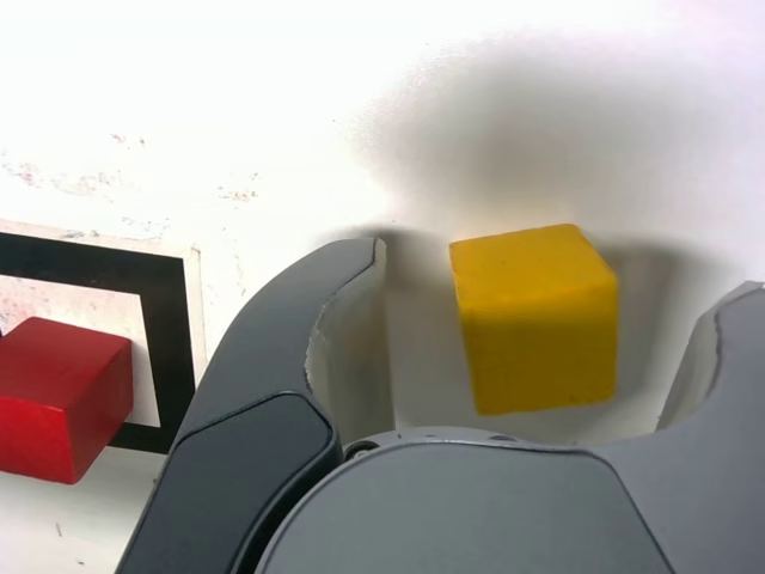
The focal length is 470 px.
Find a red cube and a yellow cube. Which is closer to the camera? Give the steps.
Red cube: at (60, 395), depth ~ 15.7 cm
Yellow cube: at (534, 313), depth ~ 12.1 cm
Depths: 12.1 < 15.7
Closer to the camera: yellow cube
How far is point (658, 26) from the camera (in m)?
0.121
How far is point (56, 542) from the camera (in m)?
0.262
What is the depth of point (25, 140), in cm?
14.9
